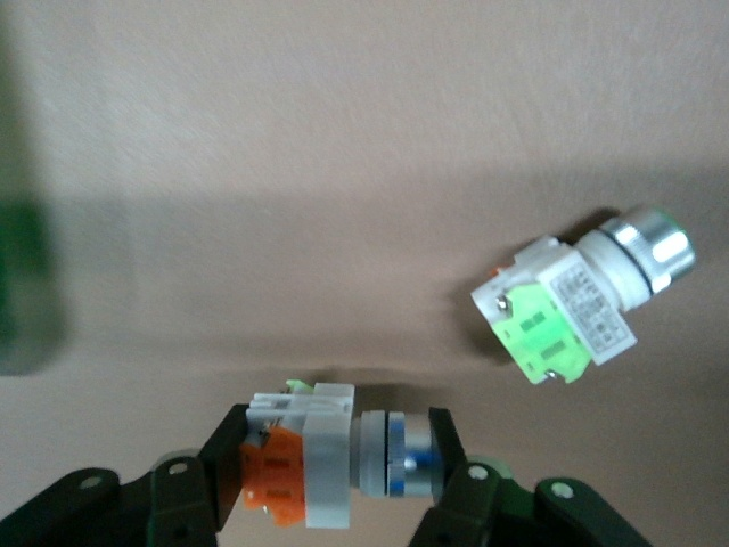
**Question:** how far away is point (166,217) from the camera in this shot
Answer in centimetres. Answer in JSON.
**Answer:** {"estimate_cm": 16.6}

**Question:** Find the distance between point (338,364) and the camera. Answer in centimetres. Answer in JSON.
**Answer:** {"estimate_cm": 17.6}

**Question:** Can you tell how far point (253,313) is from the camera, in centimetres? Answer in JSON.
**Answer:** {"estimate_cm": 17.3}

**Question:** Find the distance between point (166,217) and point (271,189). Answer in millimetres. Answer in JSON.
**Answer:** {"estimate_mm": 42}

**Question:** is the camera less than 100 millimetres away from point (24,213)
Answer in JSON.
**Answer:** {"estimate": false}

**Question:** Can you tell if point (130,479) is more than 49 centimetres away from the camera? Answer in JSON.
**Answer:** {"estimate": false}

